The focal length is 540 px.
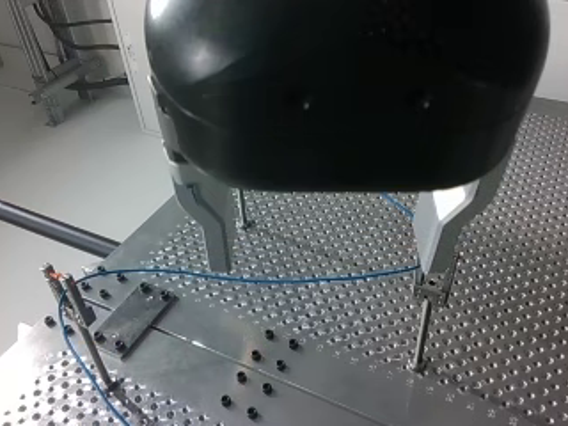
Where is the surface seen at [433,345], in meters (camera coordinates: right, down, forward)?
(0.163, 0.143, 0.581)

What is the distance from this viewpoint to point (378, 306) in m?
0.623

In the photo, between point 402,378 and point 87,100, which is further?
point 87,100

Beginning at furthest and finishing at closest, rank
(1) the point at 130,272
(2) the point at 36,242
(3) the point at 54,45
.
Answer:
(3) the point at 54,45, (2) the point at 36,242, (1) the point at 130,272

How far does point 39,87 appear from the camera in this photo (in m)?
2.212

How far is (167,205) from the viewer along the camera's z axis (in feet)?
2.592

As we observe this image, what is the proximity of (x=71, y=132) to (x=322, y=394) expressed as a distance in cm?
204.3

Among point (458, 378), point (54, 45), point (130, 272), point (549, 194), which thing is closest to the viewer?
point (458, 378)

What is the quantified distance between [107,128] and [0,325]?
3.323 feet

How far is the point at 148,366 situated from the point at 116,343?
1.92 inches

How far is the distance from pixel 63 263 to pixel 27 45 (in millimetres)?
974

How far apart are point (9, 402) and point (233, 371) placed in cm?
22.9

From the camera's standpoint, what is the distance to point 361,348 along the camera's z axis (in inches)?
22.82

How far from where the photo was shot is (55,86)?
225.3 cm

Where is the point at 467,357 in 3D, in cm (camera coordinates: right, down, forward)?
(19.4, 15.3, 56.5)

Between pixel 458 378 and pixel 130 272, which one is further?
pixel 130 272

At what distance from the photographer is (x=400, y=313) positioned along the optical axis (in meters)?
0.614

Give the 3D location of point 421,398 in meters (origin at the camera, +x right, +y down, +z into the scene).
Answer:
(0.137, 0.185, 0.532)

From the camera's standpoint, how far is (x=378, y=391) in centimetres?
54.0

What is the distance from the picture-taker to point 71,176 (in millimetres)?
2037

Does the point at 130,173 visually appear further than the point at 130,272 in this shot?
Yes

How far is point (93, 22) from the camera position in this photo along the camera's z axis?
7.323ft

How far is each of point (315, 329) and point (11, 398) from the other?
0.324 meters
